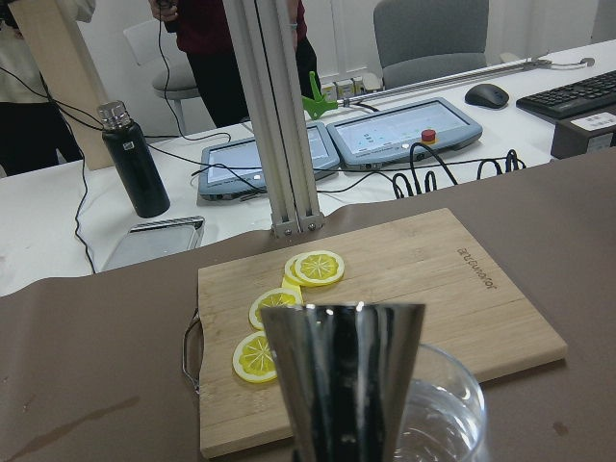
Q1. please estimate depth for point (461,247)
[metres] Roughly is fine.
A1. It's about 0.52 m away.

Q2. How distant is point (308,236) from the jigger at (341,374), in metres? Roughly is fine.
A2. The distance is about 0.49 m.

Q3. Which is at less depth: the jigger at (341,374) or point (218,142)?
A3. The jigger at (341,374).

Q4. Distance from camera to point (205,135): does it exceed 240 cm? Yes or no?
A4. no

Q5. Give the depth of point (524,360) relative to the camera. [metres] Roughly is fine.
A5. Estimated at 0.39 m.

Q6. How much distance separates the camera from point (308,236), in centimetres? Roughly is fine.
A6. Maybe 59 cm.

